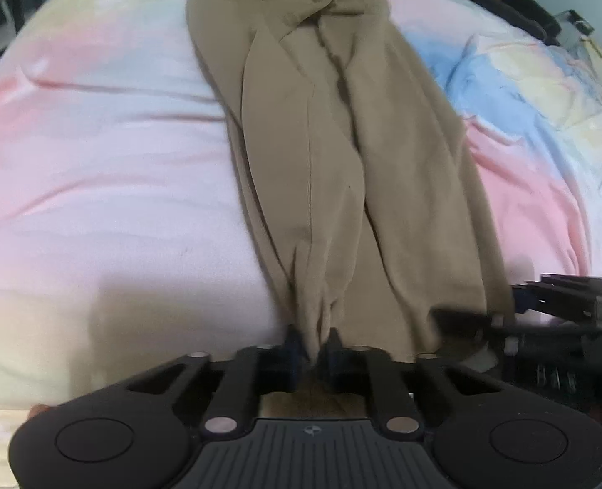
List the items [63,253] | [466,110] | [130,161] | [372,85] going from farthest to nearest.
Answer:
[466,110] > [372,85] > [130,161] > [63,253]

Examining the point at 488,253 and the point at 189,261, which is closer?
the point at 189,261

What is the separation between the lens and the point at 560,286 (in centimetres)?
15.4

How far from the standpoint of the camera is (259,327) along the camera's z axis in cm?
14.6

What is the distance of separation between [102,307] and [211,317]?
0.191ft

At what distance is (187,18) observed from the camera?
0.23 meters

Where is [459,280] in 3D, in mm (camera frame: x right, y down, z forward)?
(88, 20, 156)

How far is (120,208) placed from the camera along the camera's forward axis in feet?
0.50

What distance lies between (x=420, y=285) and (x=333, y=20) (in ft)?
0.87

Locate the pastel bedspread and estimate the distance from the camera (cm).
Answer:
(102,170), 15.9 cm

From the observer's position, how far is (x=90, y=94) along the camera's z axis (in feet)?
0.59

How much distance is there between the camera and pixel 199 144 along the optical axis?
7.00 inches

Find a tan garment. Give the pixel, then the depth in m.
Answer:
(330, 145), 0.174 m

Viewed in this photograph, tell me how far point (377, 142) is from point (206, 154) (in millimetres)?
106

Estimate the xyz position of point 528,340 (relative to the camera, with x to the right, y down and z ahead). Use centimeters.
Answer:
(10.2, 4.2, 10.7)

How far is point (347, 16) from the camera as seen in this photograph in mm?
258

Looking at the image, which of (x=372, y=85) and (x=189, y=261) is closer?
(x=189, y=261)

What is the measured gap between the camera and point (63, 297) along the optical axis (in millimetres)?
126

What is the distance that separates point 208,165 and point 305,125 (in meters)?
0.06
